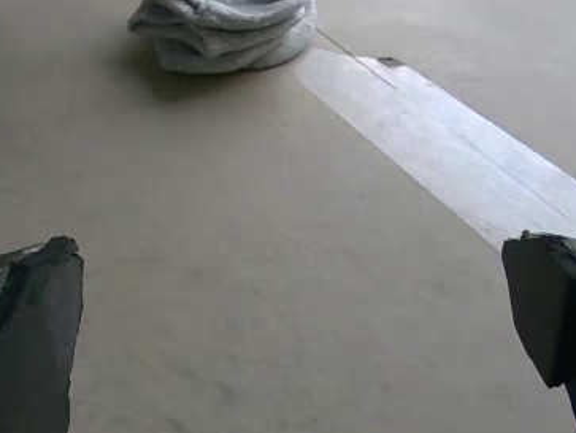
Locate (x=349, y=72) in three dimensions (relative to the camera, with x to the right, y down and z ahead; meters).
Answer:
(0.032, -0.075, 0.323)

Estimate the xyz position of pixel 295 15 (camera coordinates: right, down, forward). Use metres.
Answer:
(0.004, -0.110, 0.336)

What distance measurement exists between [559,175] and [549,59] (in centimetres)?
9.6

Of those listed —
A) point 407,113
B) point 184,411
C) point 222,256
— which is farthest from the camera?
point 407,113

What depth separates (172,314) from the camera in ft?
0.689

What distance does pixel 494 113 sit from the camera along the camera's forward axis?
0.957 ft

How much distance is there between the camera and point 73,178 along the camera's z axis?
26.3 cm

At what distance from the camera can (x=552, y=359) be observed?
92 mm

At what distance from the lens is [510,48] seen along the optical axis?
336mm

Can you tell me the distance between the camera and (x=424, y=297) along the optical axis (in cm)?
21.4

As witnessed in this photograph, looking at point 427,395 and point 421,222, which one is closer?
point 427,395

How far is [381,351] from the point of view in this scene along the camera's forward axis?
199 mm

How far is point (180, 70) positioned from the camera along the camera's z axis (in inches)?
12.71

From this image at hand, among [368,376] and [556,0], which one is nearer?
[368,376]

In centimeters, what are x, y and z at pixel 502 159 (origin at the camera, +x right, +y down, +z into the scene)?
(9.0, -2.4, 26.7)

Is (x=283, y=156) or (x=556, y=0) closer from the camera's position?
(x=283, y=156)

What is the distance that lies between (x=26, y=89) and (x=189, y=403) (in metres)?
0.209

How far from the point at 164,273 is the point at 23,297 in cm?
15.0

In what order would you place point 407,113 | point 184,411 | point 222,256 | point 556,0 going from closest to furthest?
1. point 184,411
2. point 222,256
3. point 407,113
4. point 556,0

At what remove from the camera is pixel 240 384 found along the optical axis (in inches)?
7.51

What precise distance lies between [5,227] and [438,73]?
0.219m

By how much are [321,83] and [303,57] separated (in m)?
0.027

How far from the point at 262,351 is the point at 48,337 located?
122mm
